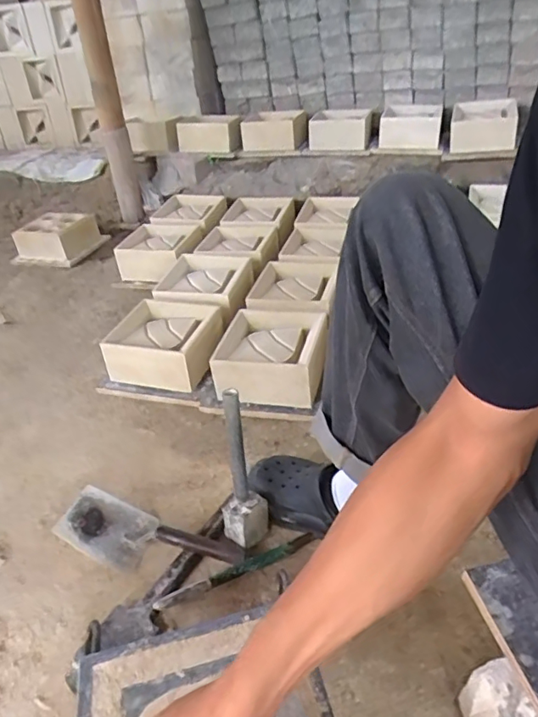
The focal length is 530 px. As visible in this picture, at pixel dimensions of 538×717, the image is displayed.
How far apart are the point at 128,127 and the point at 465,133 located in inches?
49.51

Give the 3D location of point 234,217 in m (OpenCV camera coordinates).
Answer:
(-0.116, -0.479, 1.786)

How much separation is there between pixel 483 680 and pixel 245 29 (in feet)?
8.446

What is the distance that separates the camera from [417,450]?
1.230 ft

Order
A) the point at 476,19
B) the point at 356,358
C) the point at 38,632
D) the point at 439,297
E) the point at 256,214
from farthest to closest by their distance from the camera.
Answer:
the point at 476,19 > the point at 256,214 > the point at 38,632 > the point at 356,358 > the point at 439,297

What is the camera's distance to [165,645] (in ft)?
1.778

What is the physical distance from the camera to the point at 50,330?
1.362 m

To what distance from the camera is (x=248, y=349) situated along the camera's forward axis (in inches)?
42.70

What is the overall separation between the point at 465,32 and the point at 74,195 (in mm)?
1660

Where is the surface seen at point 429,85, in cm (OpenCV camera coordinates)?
(63.2, -107.6, 207.1)

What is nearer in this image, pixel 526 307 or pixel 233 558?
pixel 526 307

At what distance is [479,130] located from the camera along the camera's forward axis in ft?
6.189

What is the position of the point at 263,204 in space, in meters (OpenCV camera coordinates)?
(-0.020, -0.546, 1.868)

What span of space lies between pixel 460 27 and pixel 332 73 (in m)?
0.511

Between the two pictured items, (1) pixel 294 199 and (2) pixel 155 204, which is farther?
(2) pixel 155 204

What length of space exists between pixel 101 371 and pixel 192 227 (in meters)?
0.687

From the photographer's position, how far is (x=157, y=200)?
6.868ft

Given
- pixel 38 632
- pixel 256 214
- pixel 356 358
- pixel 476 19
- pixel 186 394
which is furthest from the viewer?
pixel 476 19

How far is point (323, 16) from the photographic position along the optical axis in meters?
2.193

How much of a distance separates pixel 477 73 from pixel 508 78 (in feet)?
0.380

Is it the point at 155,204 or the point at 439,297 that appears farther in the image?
the point at 155,204

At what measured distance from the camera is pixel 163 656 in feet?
1.750

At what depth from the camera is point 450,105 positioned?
2011 millimetres
